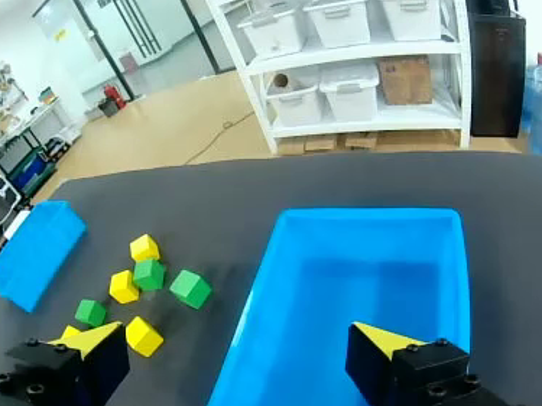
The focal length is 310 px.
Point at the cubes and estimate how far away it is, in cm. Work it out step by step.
Position in the image: (188, 291)
Opposite edges: (174, 278), (207, 300)
Span in pixels = sqrt((207 - 174)^2 + (300 - 278)^2) = 40 px
Actual span ≈ 4.5 cm
Distance from the camera = focal length * actual span / span in pixels = 310 * 4.5 / 40 = 34.9 cm
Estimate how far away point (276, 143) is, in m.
1.79
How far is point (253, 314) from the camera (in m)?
0.23
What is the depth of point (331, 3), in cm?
103.8
